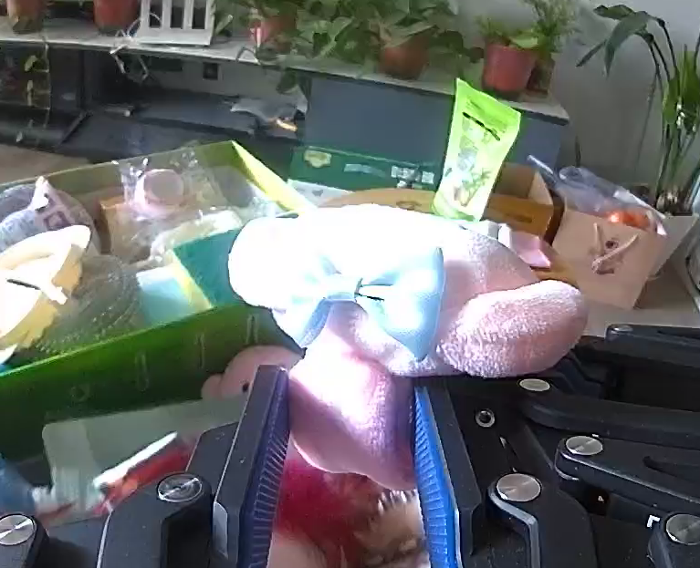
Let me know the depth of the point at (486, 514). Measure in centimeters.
7.9 cm
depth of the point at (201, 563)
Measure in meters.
0.070 m
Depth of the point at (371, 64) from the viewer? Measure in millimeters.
1358 mm
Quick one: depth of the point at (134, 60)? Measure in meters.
1.479 m
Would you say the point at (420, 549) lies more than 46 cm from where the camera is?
no
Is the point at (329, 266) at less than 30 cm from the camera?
yes
